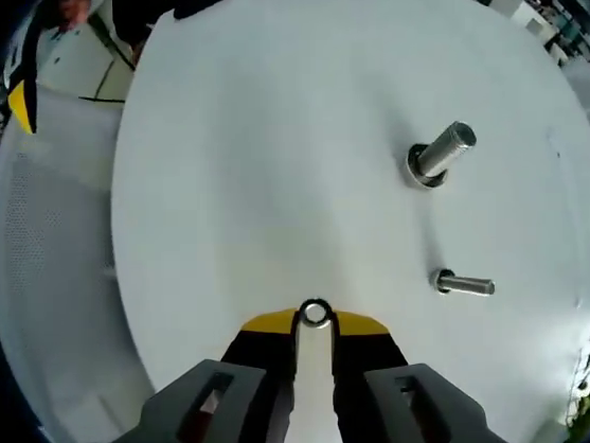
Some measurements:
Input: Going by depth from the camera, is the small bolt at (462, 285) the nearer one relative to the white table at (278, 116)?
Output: yes
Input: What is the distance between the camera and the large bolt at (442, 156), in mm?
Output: approximately 107 mm
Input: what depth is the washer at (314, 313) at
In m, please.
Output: approximately 0.128 m
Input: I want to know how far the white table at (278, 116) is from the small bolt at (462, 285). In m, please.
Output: approximately 0.182 m
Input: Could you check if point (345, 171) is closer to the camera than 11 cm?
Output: no
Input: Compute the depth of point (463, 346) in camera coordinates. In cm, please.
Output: approximately 12.7 cm
